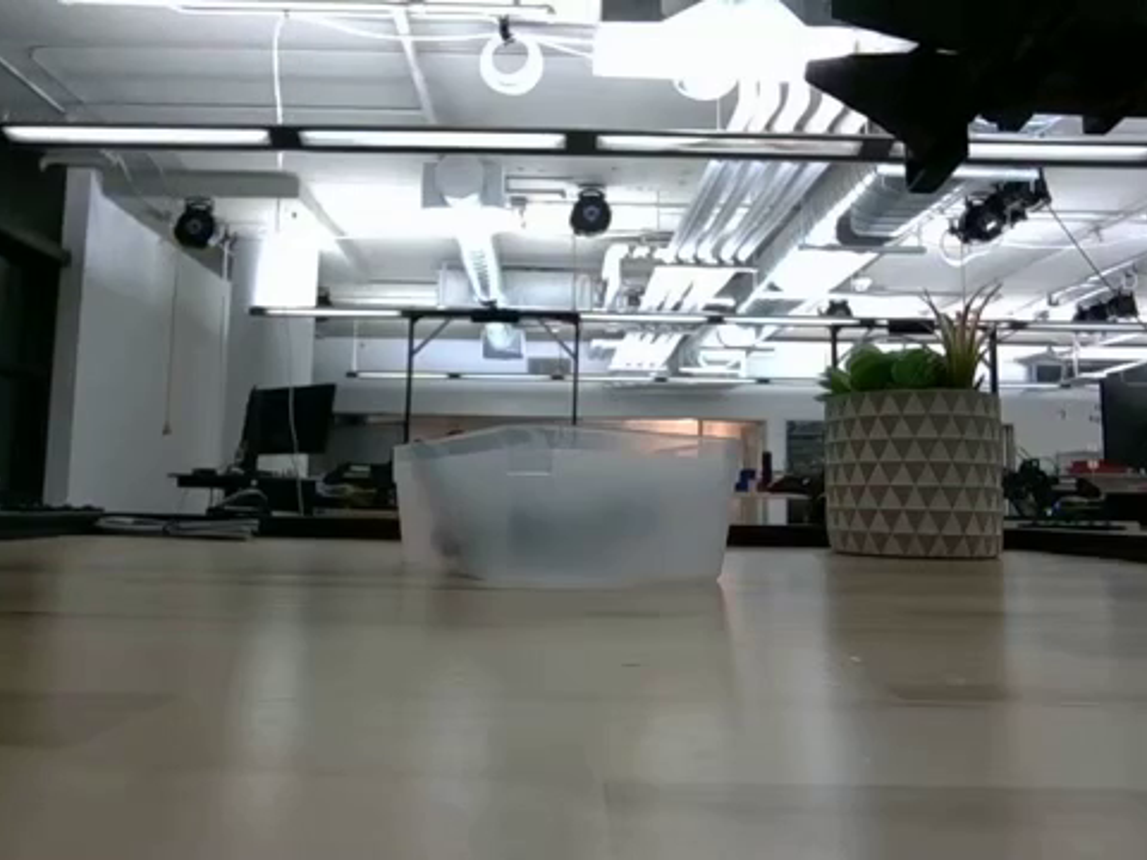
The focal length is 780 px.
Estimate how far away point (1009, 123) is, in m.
0.380
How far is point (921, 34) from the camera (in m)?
0.341
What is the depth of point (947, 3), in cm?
33.7
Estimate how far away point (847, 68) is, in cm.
39.3
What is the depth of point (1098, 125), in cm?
37.6
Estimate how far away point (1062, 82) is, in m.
0.348
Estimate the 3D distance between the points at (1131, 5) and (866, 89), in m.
0.108
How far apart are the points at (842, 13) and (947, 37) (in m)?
0.046
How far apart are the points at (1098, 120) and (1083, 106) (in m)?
0.017
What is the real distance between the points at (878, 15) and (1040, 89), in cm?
8.4
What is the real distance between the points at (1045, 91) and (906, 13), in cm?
7.8
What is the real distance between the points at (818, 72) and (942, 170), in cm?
9.2
